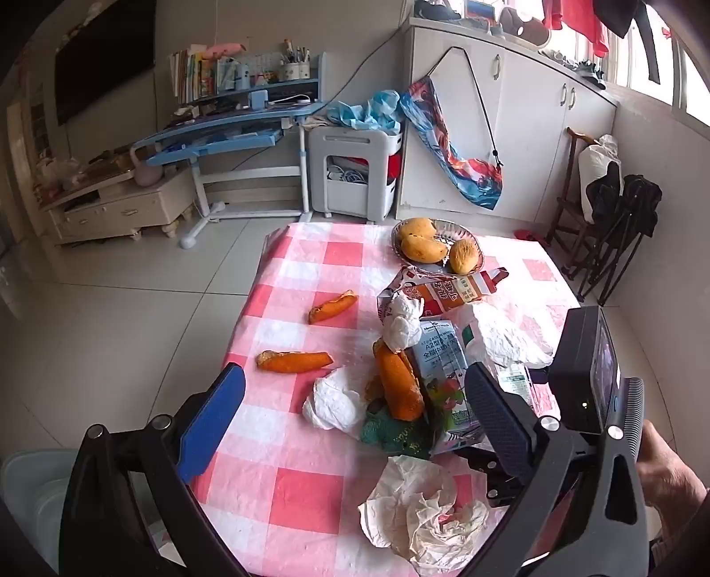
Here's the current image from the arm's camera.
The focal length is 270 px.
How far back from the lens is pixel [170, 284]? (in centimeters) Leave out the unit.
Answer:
97.4
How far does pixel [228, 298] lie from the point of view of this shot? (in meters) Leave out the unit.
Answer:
0.934
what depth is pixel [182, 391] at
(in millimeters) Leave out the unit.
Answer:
645
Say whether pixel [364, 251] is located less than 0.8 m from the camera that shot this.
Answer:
Yes
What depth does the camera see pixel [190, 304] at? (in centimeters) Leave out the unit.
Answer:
89.9
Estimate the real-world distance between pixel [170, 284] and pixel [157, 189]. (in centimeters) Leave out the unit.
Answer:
50.0
